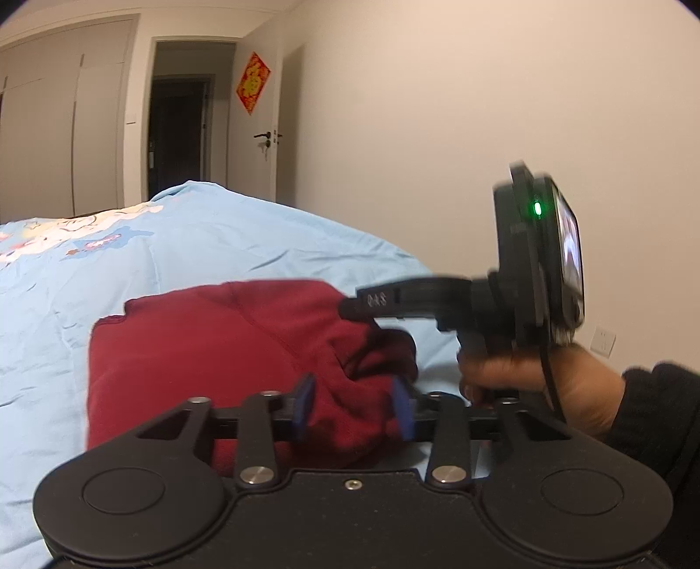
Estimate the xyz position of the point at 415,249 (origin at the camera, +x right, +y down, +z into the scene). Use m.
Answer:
(0.337, -0.288, 1.769)

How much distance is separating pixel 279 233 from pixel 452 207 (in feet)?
3.651

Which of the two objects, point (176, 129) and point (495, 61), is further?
point (176, 129)

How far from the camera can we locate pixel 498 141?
1223mm

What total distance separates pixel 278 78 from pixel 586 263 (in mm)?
2248

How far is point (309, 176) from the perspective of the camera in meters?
2.384

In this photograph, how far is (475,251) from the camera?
57.96 inches

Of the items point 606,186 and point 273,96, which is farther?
point 273,96

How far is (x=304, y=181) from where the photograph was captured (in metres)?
2.453

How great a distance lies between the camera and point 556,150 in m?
1.033

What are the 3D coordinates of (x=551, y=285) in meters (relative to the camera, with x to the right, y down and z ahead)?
(0.097, -0.008, 0.140)

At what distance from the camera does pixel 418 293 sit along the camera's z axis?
0.562ft

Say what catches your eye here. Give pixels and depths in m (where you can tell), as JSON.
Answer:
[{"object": "black sleeve", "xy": [656, 416]}, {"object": "light blue bedspread", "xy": [219, 245], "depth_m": 0.585}, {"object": "dark red garment", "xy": [228, 363], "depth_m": 0.194}, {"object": "green light", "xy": [537, 208]}]

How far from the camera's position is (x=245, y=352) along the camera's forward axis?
0.205 meters

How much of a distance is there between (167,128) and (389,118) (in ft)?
10.747

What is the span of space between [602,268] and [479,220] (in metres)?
0.615

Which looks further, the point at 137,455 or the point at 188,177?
the point at 188,177

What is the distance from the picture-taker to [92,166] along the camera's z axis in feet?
6.073
